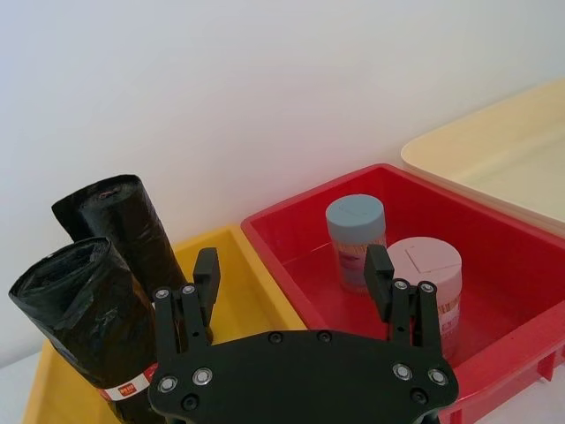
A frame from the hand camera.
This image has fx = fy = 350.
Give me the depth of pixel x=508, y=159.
about 47.6cm
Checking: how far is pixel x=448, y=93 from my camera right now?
about 46.8cm
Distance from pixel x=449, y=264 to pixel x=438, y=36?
about 33.7cm
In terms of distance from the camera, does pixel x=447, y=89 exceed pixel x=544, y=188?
yep
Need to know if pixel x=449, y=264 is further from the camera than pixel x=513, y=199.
nope
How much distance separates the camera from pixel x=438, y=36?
about 41.9cm
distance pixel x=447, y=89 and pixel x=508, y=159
about 12.9cm
